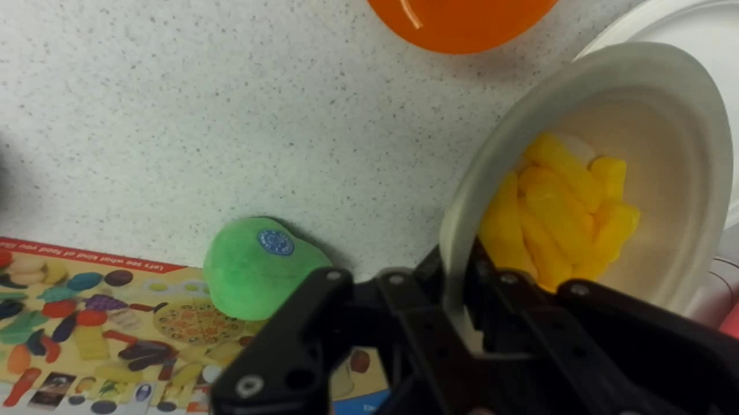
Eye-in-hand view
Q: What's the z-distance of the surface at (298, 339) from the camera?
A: about 9.9 centimetres
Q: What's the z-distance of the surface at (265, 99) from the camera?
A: about 24.1 centimetres
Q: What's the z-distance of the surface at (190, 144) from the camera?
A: about 25.5 centimetres
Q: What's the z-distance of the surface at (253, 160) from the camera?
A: about 26.3 centimetres
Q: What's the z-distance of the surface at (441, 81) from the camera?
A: about 24.0 centimetres
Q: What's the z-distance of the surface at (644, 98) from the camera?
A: about 14.8 centimetres
